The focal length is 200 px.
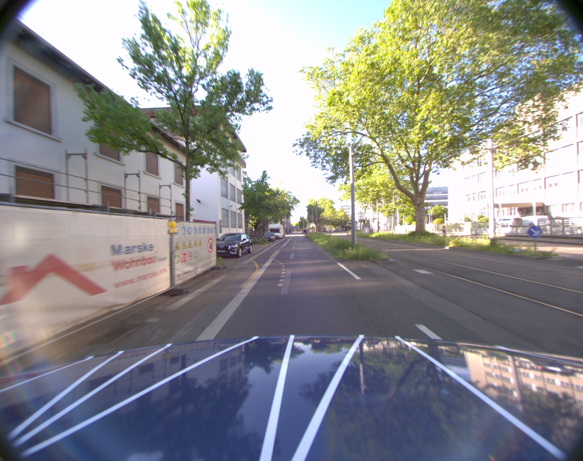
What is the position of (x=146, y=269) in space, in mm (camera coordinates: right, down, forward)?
(-3177, 791, 4463)

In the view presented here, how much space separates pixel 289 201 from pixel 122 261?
42534 mm

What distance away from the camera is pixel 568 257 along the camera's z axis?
374 inches

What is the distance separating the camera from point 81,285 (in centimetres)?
313

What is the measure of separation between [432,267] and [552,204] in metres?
51.6

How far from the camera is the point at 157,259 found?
4803mm

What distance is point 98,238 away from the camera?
11.2ft

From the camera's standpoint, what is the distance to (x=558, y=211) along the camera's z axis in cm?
3633

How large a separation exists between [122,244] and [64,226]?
99 cm

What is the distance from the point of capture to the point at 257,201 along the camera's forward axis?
23718mm

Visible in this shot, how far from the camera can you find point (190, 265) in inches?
252

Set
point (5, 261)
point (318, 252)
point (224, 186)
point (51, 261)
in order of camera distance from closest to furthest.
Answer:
1. point (5, 261)
2. point (51, 261)
3. point (318, 252)
4. point (224, 186)

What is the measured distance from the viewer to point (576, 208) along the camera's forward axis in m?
34.0

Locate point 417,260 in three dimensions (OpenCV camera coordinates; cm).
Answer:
(628, 137, 1027)

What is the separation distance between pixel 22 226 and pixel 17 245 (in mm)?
234

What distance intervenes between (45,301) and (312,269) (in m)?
7.12

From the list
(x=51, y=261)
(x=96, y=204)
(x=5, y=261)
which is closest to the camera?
(x=5, y=261)

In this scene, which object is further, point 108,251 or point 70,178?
point 70,178

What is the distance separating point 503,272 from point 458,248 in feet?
23.9

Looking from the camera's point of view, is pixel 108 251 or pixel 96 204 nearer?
pixel 108 251

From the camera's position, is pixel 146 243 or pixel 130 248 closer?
pixel 130 248

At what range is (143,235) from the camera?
4400mm

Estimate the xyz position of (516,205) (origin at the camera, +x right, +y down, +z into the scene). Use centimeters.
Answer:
(4245, -519, 3890)
